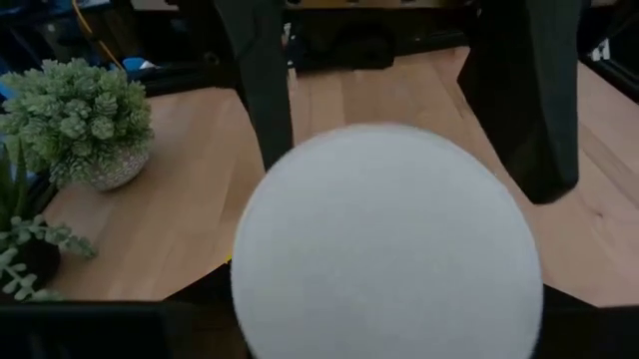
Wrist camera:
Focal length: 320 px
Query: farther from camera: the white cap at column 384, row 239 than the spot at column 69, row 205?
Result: nope
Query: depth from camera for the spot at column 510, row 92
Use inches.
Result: 4.0 in
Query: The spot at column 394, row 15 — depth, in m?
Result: 0.125 m
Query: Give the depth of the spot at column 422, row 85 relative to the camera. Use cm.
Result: 45.6 cm
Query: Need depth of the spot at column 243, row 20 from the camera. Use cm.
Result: 8.4 cm
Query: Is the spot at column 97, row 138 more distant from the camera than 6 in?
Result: yep
